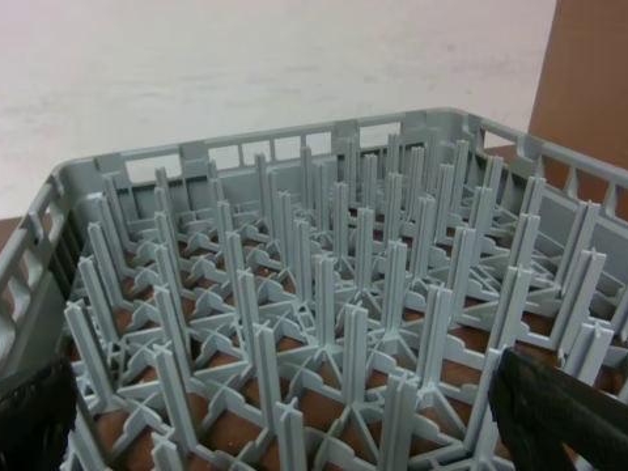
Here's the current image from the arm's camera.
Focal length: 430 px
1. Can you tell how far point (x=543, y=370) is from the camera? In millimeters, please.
83 mm.
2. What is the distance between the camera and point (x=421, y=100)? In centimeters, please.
64.3 cm.
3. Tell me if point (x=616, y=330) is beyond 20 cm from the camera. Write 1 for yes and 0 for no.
1
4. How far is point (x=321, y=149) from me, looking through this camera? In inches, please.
21.8 in.
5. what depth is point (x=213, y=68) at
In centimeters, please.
53.6 cm.
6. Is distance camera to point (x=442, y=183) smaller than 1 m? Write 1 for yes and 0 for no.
1
